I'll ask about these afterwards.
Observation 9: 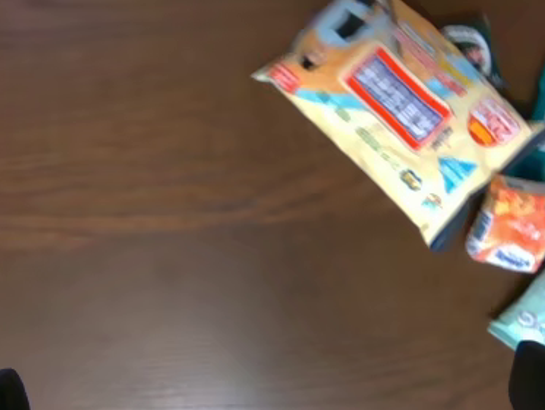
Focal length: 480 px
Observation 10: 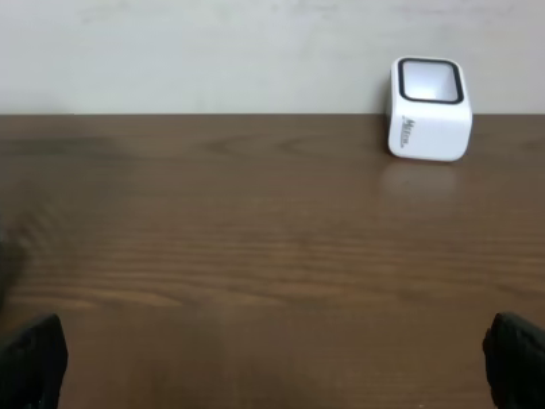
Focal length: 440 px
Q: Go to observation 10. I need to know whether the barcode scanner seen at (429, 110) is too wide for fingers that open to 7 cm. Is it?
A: yes
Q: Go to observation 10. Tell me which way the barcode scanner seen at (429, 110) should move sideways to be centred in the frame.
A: left
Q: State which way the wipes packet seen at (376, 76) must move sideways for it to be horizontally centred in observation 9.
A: left
